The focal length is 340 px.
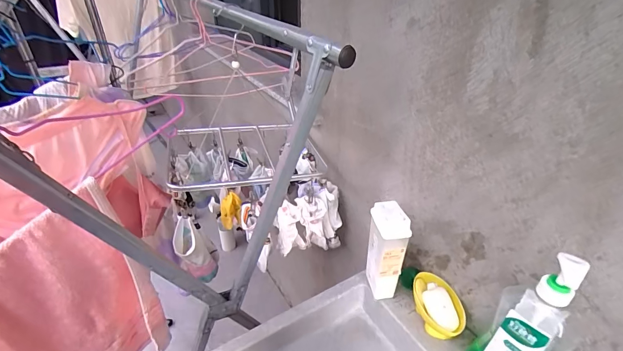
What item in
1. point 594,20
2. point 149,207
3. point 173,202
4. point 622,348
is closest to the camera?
point 594,20

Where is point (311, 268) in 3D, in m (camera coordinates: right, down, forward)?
(-0.001, 0.375, 1.365)

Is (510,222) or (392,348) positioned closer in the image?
(510,222)

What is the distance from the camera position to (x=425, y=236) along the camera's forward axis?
0.645 m

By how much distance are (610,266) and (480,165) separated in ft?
0.615

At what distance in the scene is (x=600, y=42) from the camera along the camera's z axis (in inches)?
13.10

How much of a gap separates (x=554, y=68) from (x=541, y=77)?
0.055 feet

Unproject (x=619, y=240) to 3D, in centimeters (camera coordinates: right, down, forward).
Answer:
(34.0, 7.1, 37.2)

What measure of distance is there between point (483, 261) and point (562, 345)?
0.141 meters

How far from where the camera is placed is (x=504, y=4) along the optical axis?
1.308 ft

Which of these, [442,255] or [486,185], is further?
[442,255]

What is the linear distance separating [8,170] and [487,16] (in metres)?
0.548

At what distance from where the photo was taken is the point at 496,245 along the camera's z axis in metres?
0.513

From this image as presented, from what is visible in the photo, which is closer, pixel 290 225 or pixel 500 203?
pixel 500 203

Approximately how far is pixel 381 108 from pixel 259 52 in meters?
0.415

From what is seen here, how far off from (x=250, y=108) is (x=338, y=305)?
37.05 inches

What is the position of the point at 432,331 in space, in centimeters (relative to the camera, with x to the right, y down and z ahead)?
(21.7, 28.0, 60.4)

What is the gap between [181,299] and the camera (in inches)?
60.02

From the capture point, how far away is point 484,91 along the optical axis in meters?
0.457

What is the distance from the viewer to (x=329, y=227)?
83.9 cm

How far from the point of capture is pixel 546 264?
1.485 feet

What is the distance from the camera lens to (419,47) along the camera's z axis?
53.1cm

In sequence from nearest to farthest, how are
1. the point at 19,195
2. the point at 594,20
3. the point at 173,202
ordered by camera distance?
the point at 594,20, the point at 19,195, the point at 173,202
